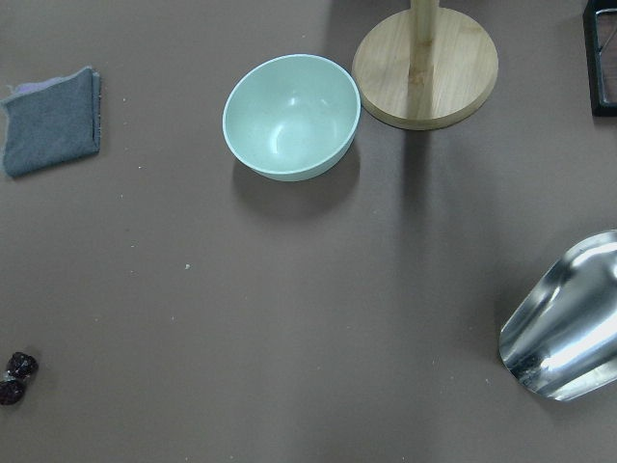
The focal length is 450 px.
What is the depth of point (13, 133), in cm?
54.7
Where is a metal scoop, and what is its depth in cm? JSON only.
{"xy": [557, 341], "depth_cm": 34.5}
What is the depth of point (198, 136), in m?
0.503
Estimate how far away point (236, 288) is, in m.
0.433
